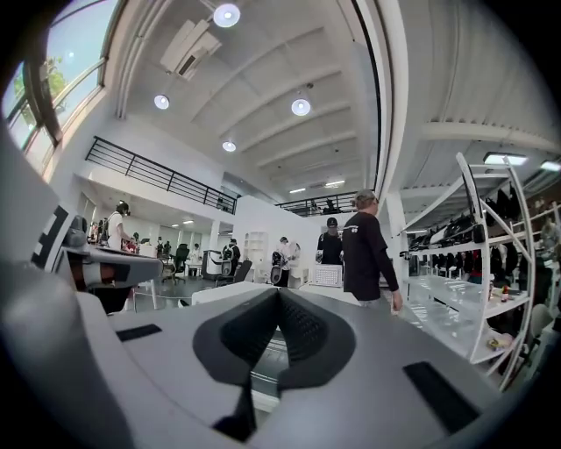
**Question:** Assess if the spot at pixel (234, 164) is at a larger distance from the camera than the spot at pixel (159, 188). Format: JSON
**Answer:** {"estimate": true}

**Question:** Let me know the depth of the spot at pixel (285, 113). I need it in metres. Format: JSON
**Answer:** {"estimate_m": 4.29}

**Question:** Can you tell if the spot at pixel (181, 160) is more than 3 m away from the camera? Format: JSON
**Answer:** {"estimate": true}

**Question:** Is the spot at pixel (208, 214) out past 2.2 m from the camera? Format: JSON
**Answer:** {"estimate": true}

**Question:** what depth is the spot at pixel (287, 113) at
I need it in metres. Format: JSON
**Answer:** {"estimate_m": 4.29}

